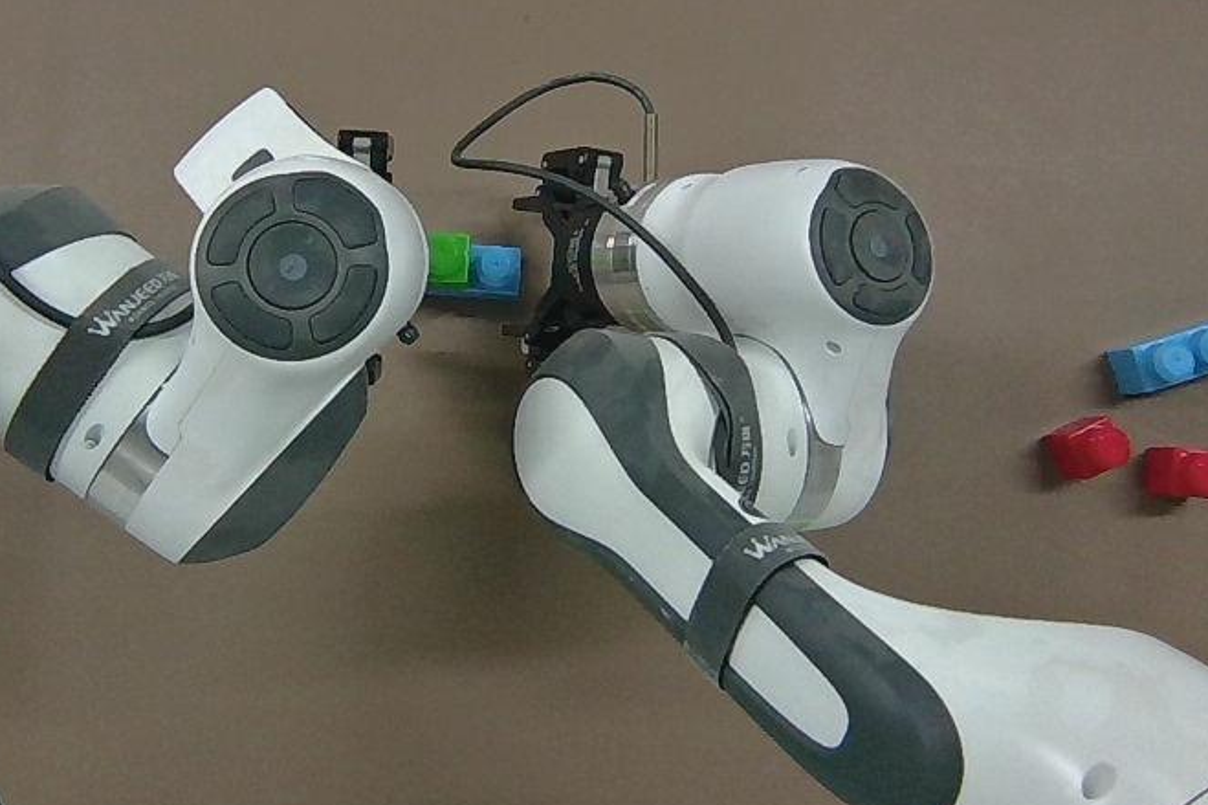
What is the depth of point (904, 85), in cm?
87.7
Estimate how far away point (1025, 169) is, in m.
0.87
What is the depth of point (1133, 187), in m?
0.87
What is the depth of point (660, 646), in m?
0.83
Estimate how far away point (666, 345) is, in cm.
55.9
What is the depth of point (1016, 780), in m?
0.40
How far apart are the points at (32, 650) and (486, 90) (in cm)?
48.4
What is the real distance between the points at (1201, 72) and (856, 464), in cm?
50.0
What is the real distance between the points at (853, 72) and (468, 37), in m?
0.27
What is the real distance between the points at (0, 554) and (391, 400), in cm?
27.8
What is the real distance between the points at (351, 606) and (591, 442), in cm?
37.1
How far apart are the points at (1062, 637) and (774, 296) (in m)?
0.18
